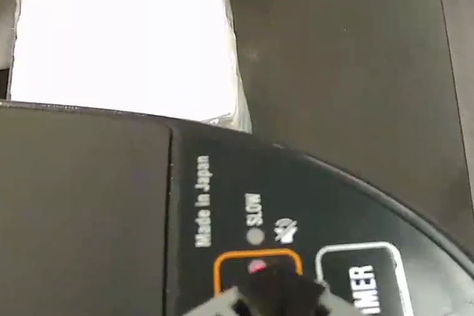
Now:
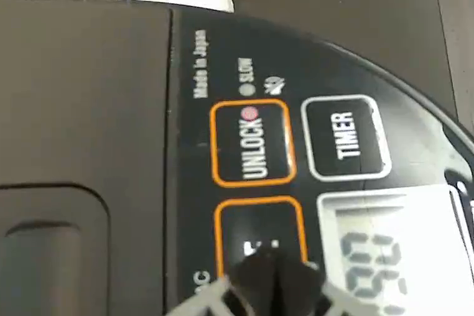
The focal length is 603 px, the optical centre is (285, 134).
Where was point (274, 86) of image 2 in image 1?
[284, 232]
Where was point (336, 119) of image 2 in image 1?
[354, 274]
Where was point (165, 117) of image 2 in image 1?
[165, 271]
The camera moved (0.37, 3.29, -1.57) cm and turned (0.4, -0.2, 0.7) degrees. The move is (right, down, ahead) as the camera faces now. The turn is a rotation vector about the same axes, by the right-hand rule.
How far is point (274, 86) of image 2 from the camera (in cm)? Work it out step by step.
Same point in image 1: (284, 232)
Lens distortion: small
With the camera's turn undone = (284, 232) rotated by (-0.4, 0.2, -0.7) degrees = (287, 236)
Parallax in y = 236 - 86 = 150 px
Pixels from centre = 236 - 134 = 102 px
Depth = (focal length · move down - pixels from centre · move ahead) / parallax = (603 · 3.29 - 102 · (-1.57)) / 150 = (1983.87 - (-160.14)) / 150 = 2144.01 / 150 = 14.3 cm
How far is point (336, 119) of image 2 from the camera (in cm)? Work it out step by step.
Same point in image 1: (354, 274)
Lens distortion: small
With the camera's turn undone = (354, 274) rotated by (-0.4, 0.2, -0.7) degrees = (358, 278)
Parallax in y = 278 - 119 = 159 px
Pixels from centre = 278 - 134 = 144 px
Depth = (focal length · move down - pixels from centre · move ahead) / parallax = (603 · 3.29 - 144 · (-1.57)) / 159 = (1983.87 - (-226.08)) / 159 = 2209.95 / 159 = 13.9 cm
